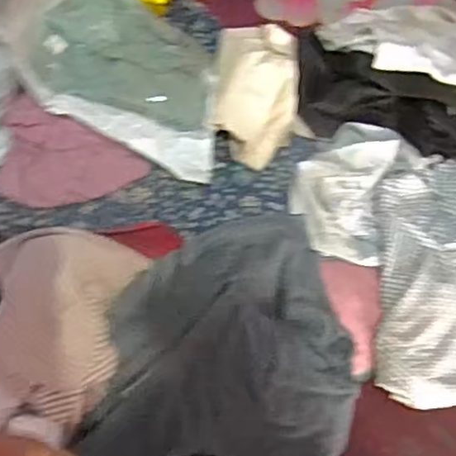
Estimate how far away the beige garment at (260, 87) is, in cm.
79.2
